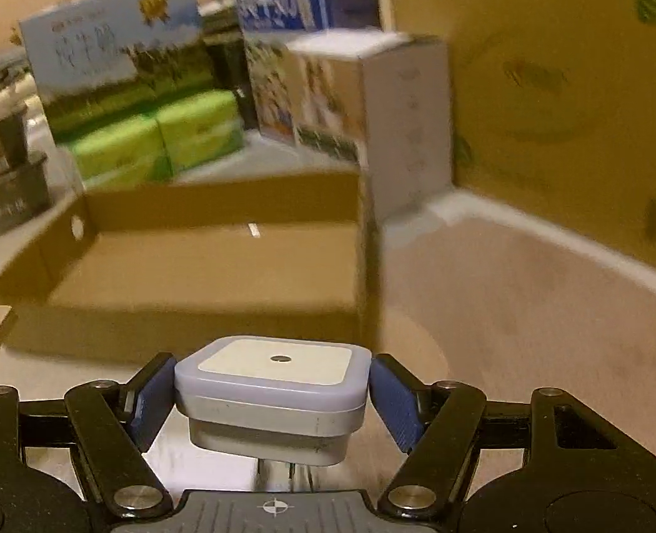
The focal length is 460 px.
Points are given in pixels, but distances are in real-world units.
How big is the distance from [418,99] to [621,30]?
8.91 inches

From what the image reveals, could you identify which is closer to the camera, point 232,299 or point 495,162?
point 232,299

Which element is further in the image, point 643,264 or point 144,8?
point 144,8

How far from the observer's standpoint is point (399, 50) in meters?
0.422

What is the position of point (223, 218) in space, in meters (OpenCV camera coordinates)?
(-0.115, -0.053, 0.509)

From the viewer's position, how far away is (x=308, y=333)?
307mm

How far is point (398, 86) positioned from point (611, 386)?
33.4 centimetres

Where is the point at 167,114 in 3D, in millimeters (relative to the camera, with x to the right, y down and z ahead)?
(-232, -223, 633)

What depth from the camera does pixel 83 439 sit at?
0.224ft

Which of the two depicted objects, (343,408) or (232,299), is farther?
(232,299)

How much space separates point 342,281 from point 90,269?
0.928 ft

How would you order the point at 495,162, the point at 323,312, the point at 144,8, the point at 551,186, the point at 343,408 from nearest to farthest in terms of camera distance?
1. the point at 343,408
2. the point at 323,312
3. the point at 551,186
4. the point at 495,162
5. the point at 144,8

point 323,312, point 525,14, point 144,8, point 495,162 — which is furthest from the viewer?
point 144,8

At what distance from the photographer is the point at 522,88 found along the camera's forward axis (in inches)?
16.40

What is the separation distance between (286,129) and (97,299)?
0.400 meters

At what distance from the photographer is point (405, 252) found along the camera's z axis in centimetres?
45.3

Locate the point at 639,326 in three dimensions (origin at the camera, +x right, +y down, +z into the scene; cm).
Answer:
(26.6, 5.2, 33.0)

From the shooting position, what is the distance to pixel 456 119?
0.505 m

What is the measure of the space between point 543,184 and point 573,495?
45.5 cm

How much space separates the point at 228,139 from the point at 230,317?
0.466 meters

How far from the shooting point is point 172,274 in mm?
456

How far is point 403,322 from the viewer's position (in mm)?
374

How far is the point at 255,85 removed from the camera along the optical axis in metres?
0.707
